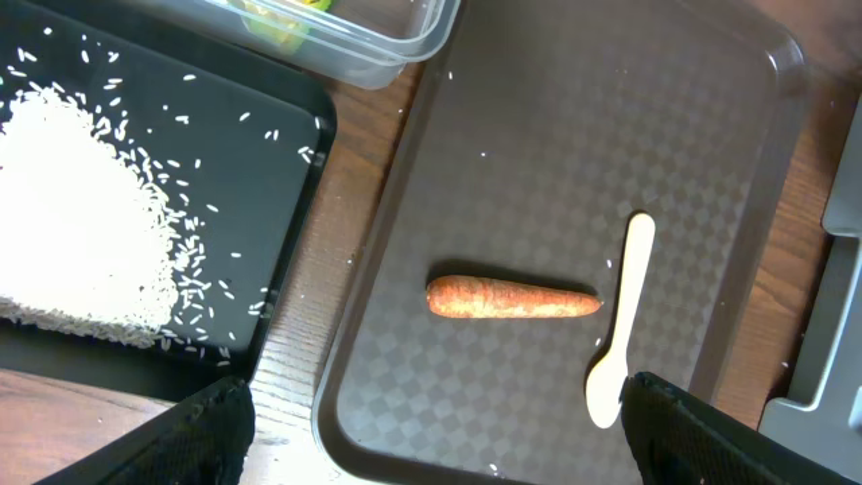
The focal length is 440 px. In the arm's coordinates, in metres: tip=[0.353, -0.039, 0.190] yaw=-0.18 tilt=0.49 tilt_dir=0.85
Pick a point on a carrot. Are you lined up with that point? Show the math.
Carrot: pixel (465, 297)
Where the gripper would land: (352, 282)
Offset right in the picture: about 0.070 m
Offset up in the picture: about -0.009 m
Picture right, in the arm's axes = (cos(yaw), sin(yaw)) = (cos(-0.18), sin(-0.18)) = (0.984, -0.179)
Picture up, in the arm's axes = (-sin(yaw), cos(yaw)) = (0.179, 0.984)
Move = offset right * picture right + offset up * picture up = 0.070 * (0.984, -0.179) + (-0.009) * (0.179, 0.984) = (0.067, -0.021) m
Goal = tip + move = (0.353, -0.039) + (0.067, -0.021) = (0.420, -0.060) m
Distance to move = sqrt(0.067^2 + (-0.021)^2) = 0.070 m
Lined up (within 0.02 m)? 0.070 >= 0.02, so no
